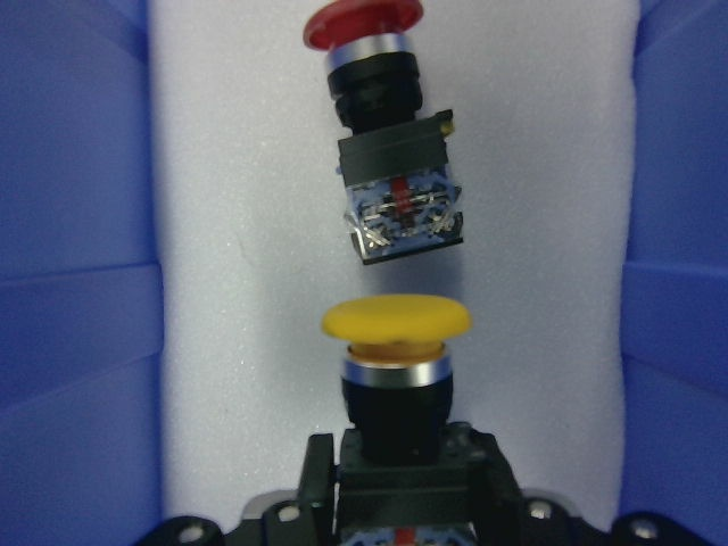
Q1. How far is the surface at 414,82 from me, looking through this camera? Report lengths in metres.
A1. Roughly 0.162 metres from the viewpoint.

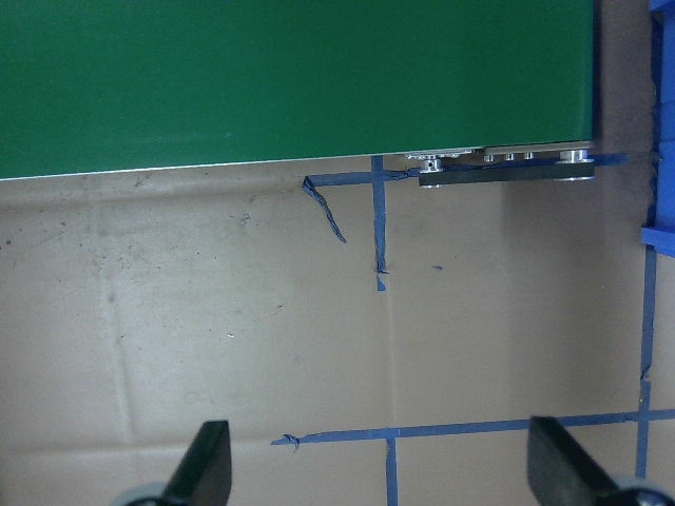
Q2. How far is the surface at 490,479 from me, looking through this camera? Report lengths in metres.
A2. Roughly 0.469 metres from the viewpoint.

